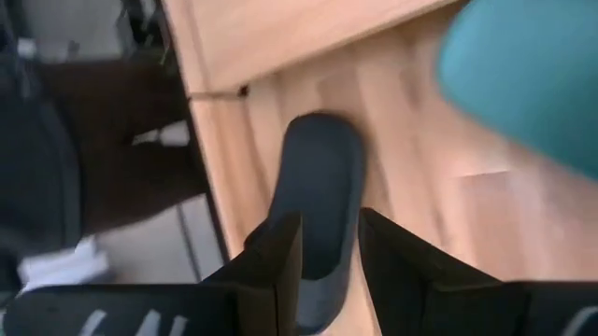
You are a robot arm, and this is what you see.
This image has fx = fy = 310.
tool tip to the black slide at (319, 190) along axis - 15.6 cm
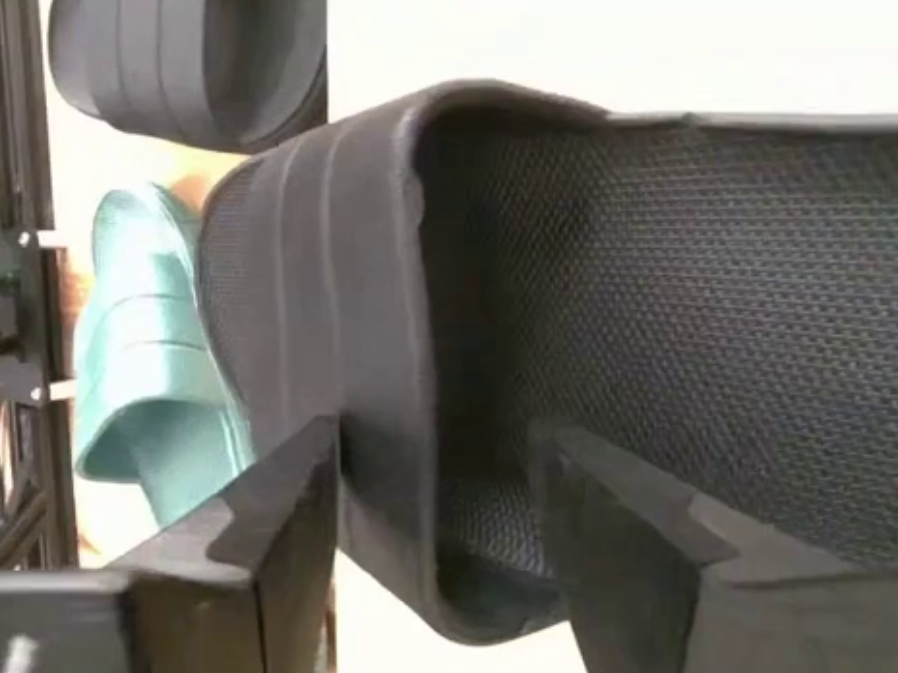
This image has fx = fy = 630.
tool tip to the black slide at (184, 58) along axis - 16.0 cm
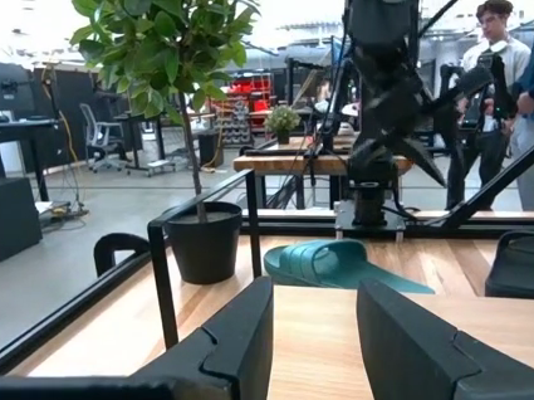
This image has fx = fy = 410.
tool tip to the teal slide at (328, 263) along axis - 40.2 cm
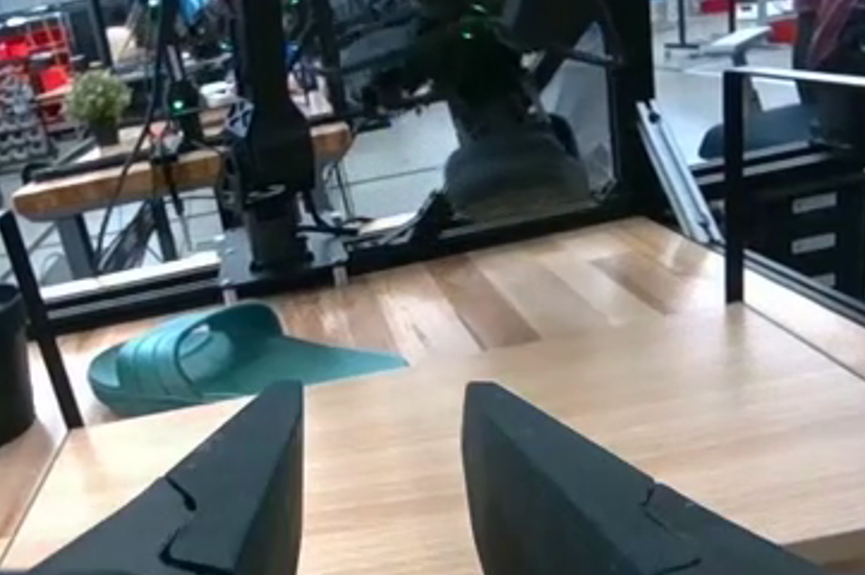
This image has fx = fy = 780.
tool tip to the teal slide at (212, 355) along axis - 39.8 cm
